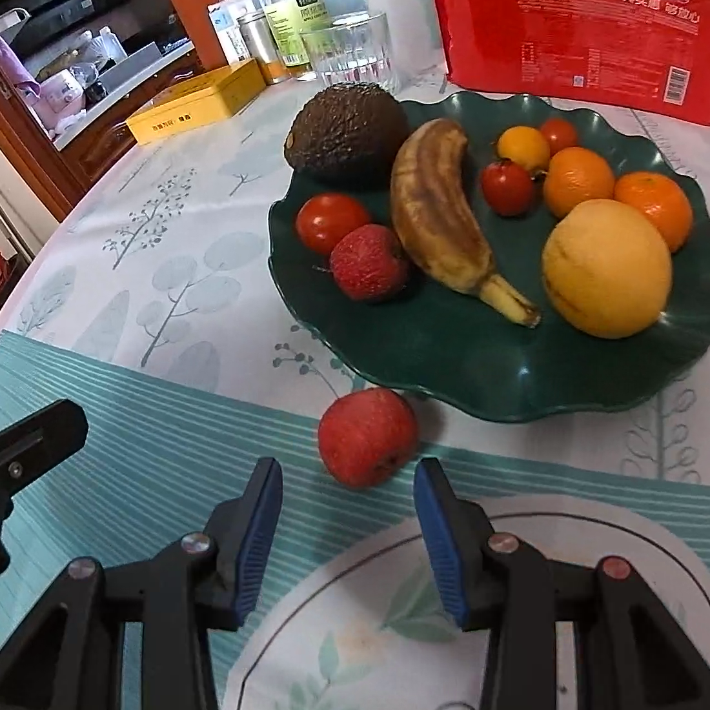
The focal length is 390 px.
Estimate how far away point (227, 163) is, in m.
0.307
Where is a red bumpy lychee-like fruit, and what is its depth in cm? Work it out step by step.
Location: (369, 432)
Edges: (327, 468), (405, 402)
Apparent size = sqrt((405 - 327)^2 + (468 - 402)^2) = 102 px
Physical size: about 3.3 cm
Depth = focal length * physical size / apparent size = 390 * 3.3 / 102 = 12.6 cm
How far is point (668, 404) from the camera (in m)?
0.121
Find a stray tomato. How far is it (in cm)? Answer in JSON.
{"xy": [330, 216], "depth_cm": 17.3}
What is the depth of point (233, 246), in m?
0.234
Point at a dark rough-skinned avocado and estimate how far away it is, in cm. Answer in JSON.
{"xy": [347, 134], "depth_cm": 17.7}
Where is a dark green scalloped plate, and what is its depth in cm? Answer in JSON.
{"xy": [434, 341], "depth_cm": 15.5}
